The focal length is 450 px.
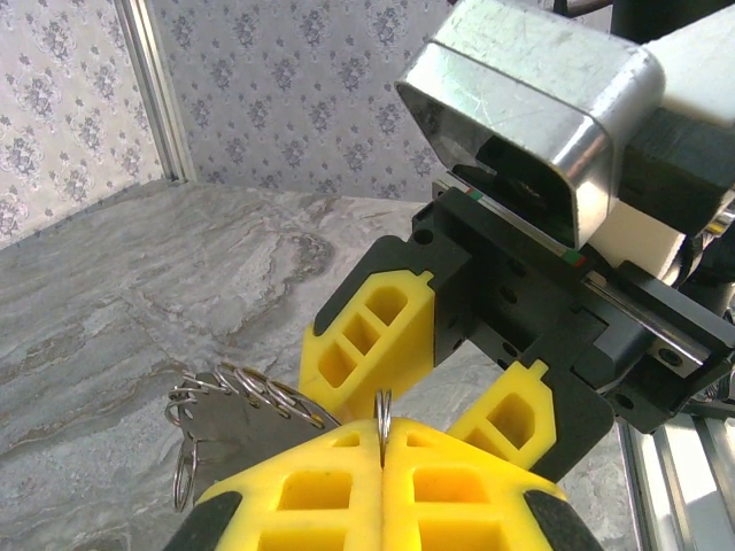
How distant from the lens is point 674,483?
279mm

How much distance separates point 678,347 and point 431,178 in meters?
0.636

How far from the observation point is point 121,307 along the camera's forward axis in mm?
461

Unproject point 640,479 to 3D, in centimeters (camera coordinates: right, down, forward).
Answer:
(16.9, 12.9, 28.2)

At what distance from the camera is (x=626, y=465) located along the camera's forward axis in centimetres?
29.0

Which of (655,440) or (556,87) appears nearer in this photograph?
(556,87)

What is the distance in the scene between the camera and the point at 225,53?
72.6 centimetres

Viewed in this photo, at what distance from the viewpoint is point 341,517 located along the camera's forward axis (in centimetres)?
5.9

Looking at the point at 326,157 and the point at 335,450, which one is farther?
the point at 326,157

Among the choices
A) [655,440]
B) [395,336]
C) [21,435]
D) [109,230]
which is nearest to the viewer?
[395,336]

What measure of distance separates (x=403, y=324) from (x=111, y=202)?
0.729 metres

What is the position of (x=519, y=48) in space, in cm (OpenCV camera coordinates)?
(2.5, -3.8, 7.5)

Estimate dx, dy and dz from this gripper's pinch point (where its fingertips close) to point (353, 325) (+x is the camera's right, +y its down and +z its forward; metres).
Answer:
(-0.007, -0.020, 0.041)

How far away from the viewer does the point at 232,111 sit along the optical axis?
778mm

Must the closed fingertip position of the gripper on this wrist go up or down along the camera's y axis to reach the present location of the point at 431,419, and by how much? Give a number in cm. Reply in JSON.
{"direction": "down", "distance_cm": 6.9}

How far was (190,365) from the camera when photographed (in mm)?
385

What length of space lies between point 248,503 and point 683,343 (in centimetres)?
10.9

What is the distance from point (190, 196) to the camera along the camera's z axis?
71.4cm

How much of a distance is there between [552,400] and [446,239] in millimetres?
54

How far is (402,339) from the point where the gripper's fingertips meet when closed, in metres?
0.042

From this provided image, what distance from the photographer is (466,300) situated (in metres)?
0.151

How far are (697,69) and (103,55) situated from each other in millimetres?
853

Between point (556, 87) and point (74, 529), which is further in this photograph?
point (74, 529)

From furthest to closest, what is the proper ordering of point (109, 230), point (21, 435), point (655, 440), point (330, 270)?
point (109, 230)
point (330, 270)
point (21, 435)
point (655, 440)

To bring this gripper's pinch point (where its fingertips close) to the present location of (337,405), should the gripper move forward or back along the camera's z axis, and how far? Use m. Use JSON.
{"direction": "forward", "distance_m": 0.032}

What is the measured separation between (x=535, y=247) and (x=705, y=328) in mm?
45

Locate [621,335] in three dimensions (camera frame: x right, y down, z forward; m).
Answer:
(0.062, 0.015, 0.111)
